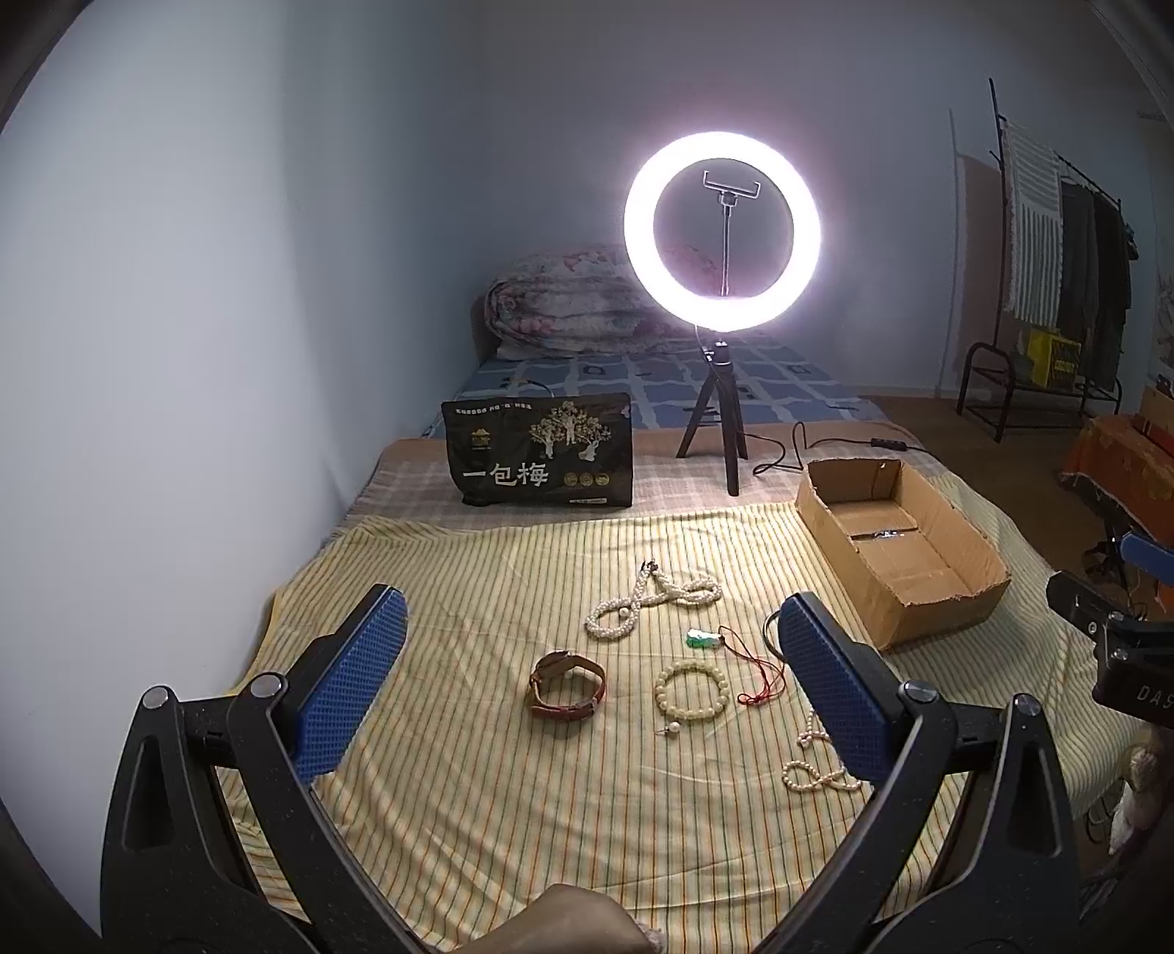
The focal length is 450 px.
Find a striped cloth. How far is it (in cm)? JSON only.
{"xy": [467, 803], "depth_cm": 24.2}
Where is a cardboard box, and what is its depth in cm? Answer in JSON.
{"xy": [915, 568], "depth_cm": 40.3}
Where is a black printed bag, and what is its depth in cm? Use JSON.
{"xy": [511, 448], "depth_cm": 56.2}
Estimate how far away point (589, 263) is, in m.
1.24
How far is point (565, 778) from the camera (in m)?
0.27
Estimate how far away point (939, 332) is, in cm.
171.3
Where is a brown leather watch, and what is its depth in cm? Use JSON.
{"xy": [560, 660], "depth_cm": 33.9}
